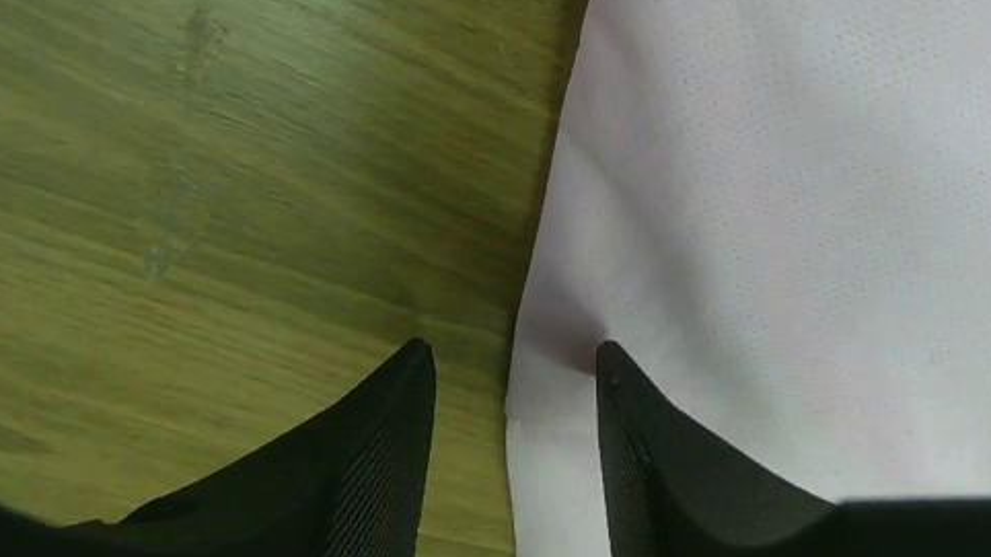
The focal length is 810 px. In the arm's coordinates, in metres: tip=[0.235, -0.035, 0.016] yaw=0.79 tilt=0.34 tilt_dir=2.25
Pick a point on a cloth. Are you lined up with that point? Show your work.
Cloth: at (874, 177)
Where the gripper would land: (509, 336)
Error right in the picture: about 0.064 m
Error up in the picture: about 0.033 m
Picture right, in the arm's axes = (cos(yaw), sin(yaw)) = (cos(0.79), sin(0.79)) = (0.704, 0.710)
Picture up, in the arm's axes = (-sin(yaw), cos(yaw)) = (-0.710, 0.704)
Move = error right * picture right + error up * picture up = 0.064 * (0.704, 0.710) + 0.033 * (-0.710, 0.704) = (0.022, 0.069) m
Goal = tip + move = (0.235, -0.035) + (0.022, 0.069) = (0.257, 0.034) m
Length of the move = sqrt(0.022^2 + 0.069^2) = 0.072 m
Lined up (within 0.02 m)? 0.072 >= 0.02, so no
